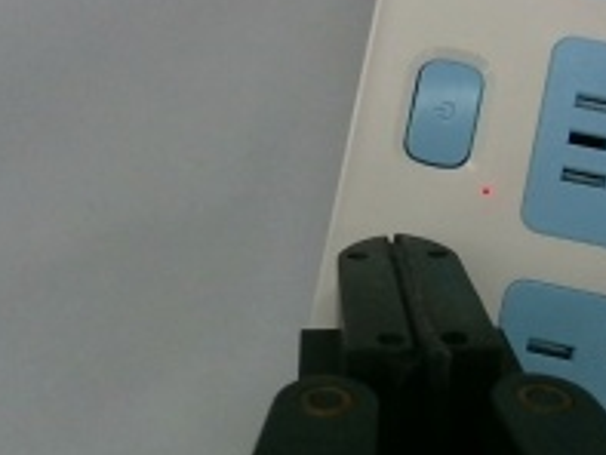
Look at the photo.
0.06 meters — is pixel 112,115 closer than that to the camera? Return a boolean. false
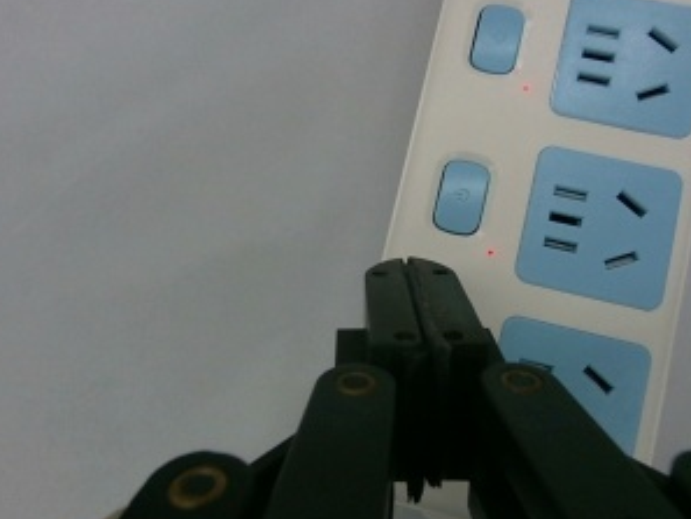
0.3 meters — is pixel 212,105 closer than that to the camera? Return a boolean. true
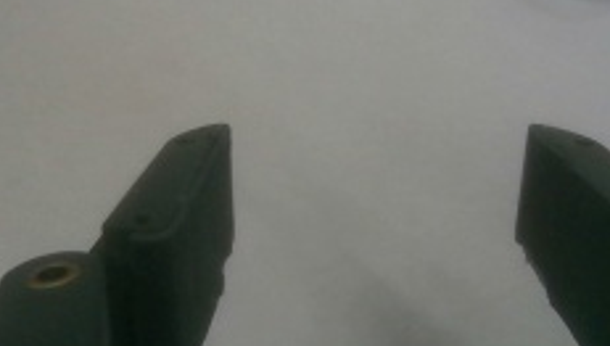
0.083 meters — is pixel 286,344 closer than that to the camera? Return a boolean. false
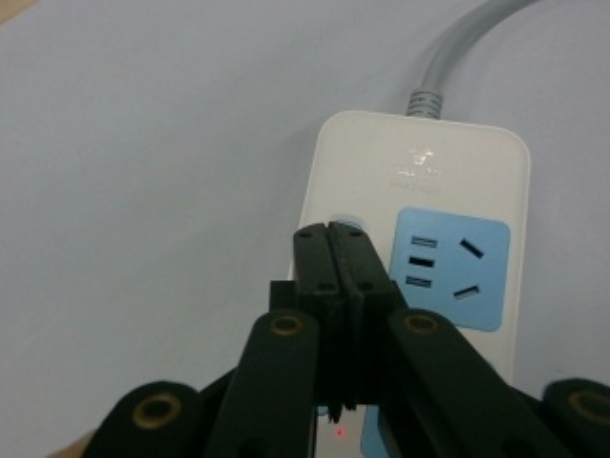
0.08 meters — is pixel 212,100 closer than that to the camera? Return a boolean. false
